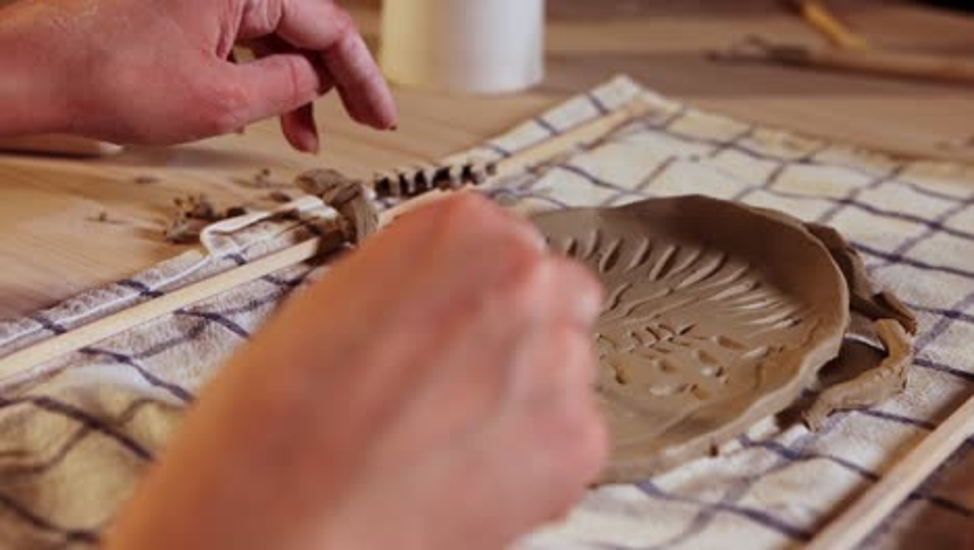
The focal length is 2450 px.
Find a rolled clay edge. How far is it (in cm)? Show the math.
Location: (868, 380)
Endpoints: (812, 430), (912, 338)
Apparent span = sqrt((912 - 812)^2 + (430 - 338)^2) = 136 px
Physical span: about 6.0 cm
Depth = focal length * physical span / apparent span = 2450 * 6.0 / 136 = 108.1 cm
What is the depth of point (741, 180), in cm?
135.1
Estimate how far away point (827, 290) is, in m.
1.13
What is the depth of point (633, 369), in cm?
108.1
